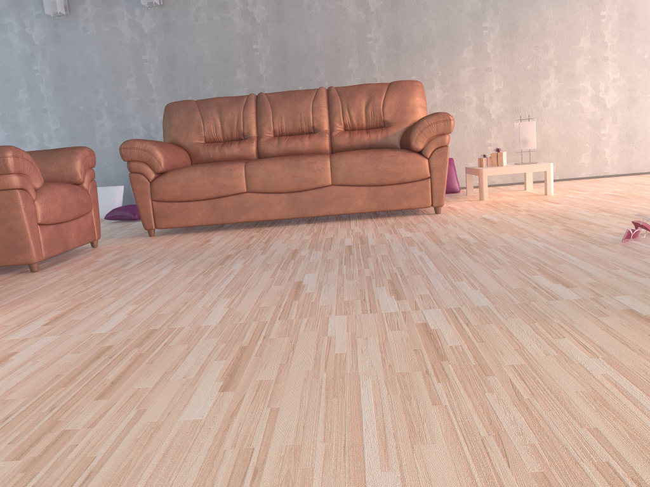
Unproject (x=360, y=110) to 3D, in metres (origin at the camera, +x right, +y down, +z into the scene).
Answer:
(0.27, -1.01, 4.27)

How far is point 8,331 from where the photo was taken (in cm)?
176

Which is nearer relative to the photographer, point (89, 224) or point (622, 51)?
point (89, 224)

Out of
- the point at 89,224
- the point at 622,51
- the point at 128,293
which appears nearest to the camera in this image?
the point at 128,293

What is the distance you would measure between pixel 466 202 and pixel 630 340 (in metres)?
3.03

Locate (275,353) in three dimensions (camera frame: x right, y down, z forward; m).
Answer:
(-0.12, 0.27, 1.36)

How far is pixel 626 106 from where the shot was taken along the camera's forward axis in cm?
519

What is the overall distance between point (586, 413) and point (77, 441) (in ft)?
2.91

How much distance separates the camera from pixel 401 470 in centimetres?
83

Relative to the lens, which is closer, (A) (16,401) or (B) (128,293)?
(A) (16,401)

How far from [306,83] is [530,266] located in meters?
3.71

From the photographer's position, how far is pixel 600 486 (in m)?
0.75

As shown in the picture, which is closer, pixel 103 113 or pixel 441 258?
pixel 441 258

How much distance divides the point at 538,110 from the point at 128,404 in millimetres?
4972

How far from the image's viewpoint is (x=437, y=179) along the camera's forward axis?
3.63m

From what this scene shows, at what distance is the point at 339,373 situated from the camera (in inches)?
47.5

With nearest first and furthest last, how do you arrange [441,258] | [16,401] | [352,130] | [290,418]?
[290,418] < [16,401] < [441,258] < [352,130]

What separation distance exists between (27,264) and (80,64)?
2959 mm

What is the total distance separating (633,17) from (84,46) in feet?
16.5

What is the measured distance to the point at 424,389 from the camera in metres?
1.09

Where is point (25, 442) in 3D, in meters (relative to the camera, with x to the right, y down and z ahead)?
(-0.54, 0.36, 1.02)

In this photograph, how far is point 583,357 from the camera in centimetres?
118

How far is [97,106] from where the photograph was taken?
5.36m
